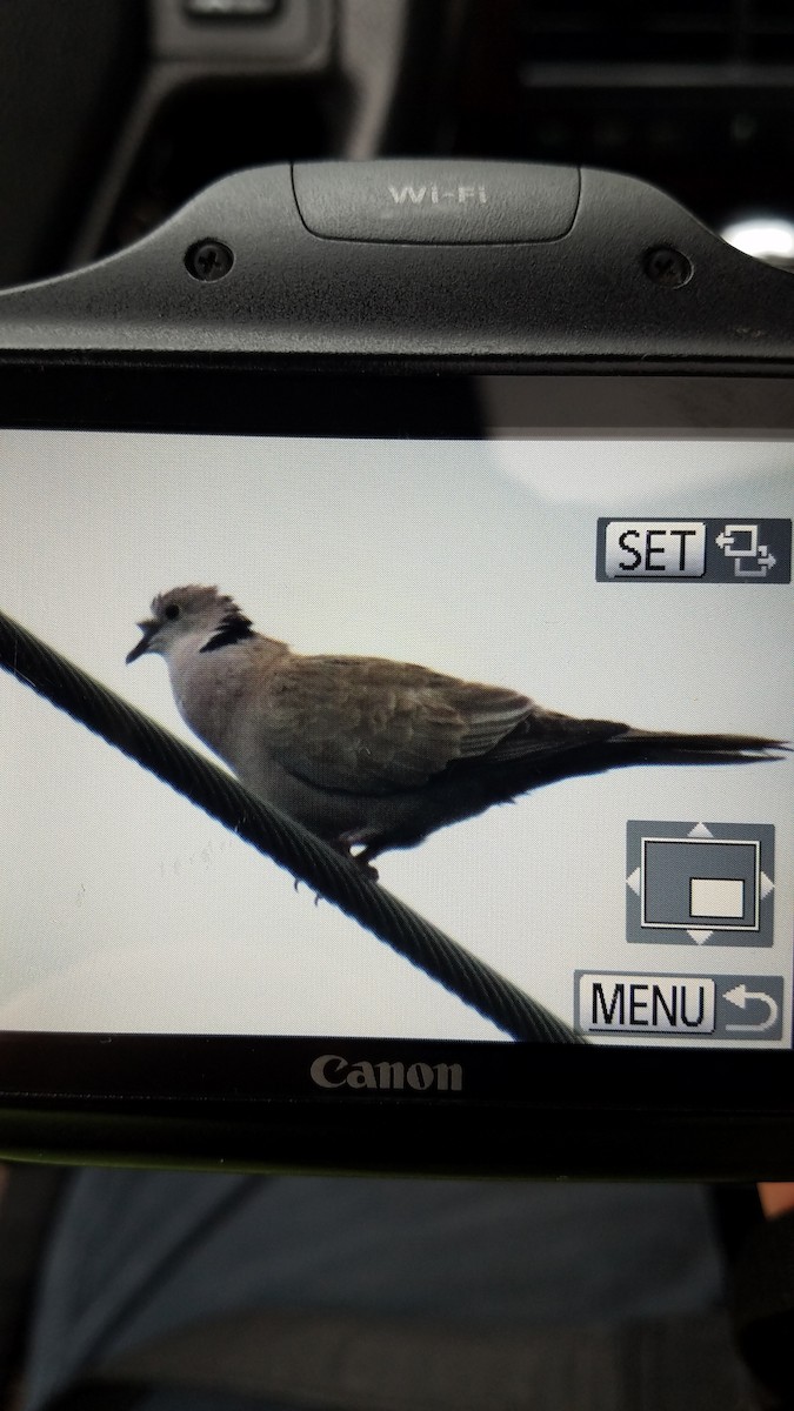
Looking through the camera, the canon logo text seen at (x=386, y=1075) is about 13.1 centimeters away.
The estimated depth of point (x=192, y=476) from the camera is 12.7 centimeters.
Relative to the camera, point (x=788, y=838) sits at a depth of 12.8 centimeters.
